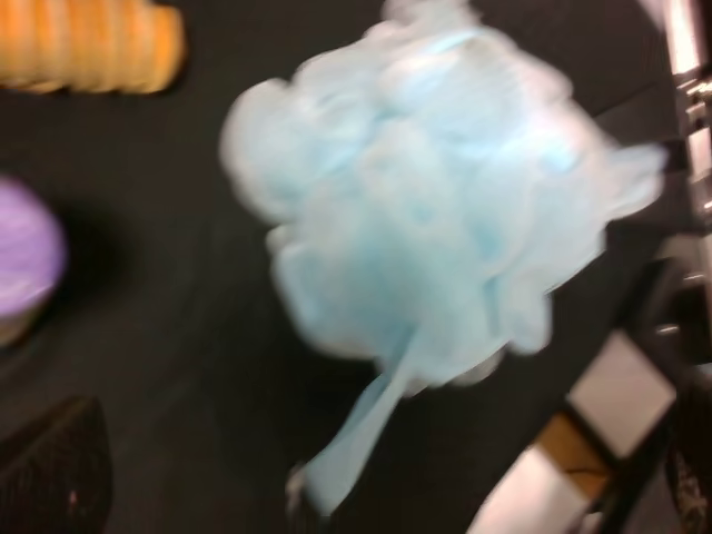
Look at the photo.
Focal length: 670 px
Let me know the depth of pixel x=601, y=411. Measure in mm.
558 mm
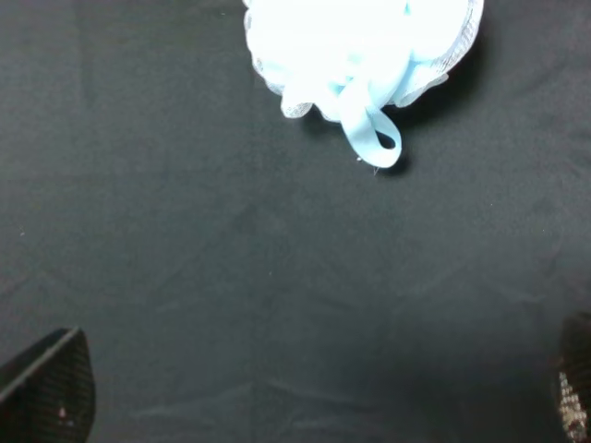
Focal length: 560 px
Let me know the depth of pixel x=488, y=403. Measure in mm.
383 mm
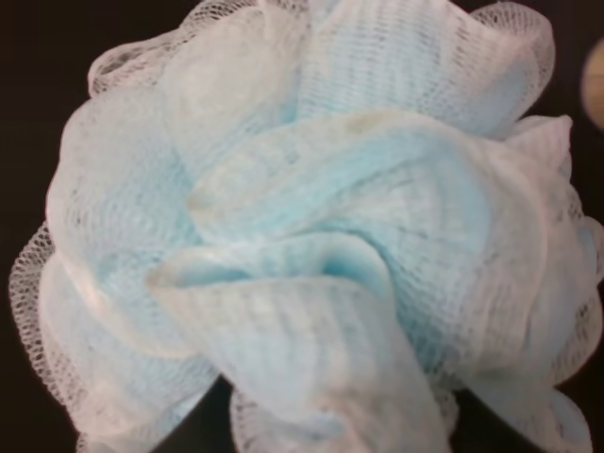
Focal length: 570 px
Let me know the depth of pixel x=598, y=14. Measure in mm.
313 mm
